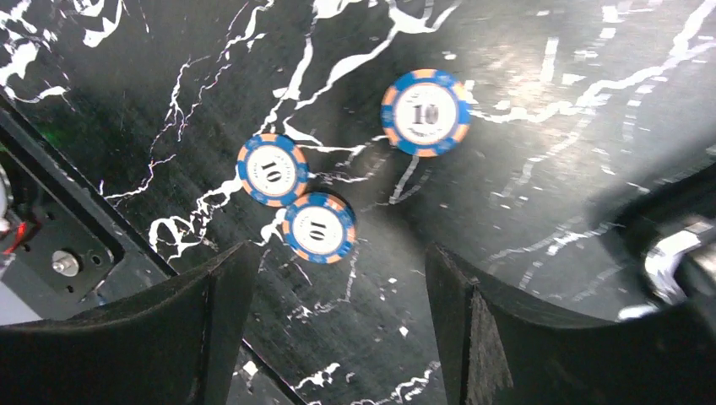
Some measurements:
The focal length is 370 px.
Of the lone chip near [425, 112] and point [555, 370], which lies nearer to the camera?
=> Going with point [555, 370].
Between point [249, 83] and the lone chip near [425, 112], how far is it?
=> Somewhere around 8.9 centimeters.
Please determine how far apart point [651, 208] and point [76, 31] are.
=> Close to 29.8 centimeters.
Please determine how far apart point [626, 149] and point [555, 370] are.
=> I get 14.5 centimeters.
What's the depth of point [622, 261] in this frame?
=> Roughly 17.6 centimeters.
How far away from the viewer does point [651, 208] sit?
=> It's 15.9 centimeters away.
What's the depth of point [626, 149] in this frame?
=> Approximately 15.9 centimeters.
For the log: distance between point [129, 315] and point [622, 261]?
=> Close to 20.3 centimeters.
